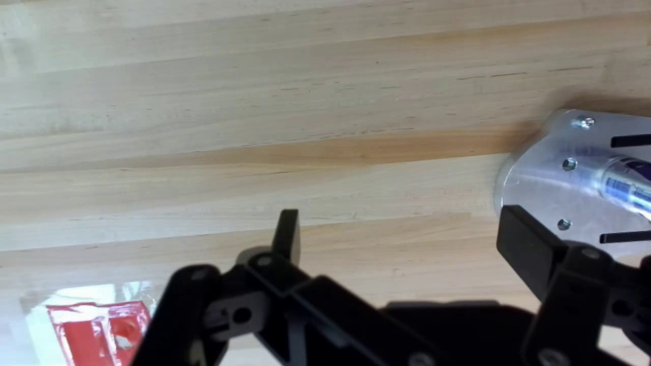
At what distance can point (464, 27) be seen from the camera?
375mm

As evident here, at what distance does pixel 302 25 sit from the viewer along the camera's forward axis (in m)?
0.377

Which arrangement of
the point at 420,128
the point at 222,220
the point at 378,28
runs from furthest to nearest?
the point at 222,220 > the point at 420,128 > the point at 378,28

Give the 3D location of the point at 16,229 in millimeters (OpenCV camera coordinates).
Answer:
(-370, 53, 443)

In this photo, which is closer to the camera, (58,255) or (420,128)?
(420,128)

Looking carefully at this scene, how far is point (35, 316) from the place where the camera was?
0.474 meters

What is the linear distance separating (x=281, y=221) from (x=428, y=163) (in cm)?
30.1

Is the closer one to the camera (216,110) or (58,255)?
(216,110)

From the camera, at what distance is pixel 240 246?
1.459ft

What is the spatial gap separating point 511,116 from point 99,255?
0.499 metres

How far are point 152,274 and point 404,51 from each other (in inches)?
15.32

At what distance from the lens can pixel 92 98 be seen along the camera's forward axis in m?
0.400

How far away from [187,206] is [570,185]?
0.427m

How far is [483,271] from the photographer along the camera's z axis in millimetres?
450

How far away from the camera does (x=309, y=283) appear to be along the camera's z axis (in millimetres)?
98

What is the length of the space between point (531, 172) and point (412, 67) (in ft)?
0.560

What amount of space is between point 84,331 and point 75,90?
0.995 feet

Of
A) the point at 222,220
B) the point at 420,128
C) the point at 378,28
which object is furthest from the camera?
the point at 222,220

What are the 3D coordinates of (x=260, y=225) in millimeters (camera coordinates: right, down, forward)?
(-81, 49, 437)

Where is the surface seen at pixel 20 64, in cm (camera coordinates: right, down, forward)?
(-32.3, -12.6, 39.1)

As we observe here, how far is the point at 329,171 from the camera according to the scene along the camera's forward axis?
0.418m

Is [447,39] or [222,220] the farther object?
[222,220]

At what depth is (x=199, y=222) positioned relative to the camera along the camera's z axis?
17.20 inches
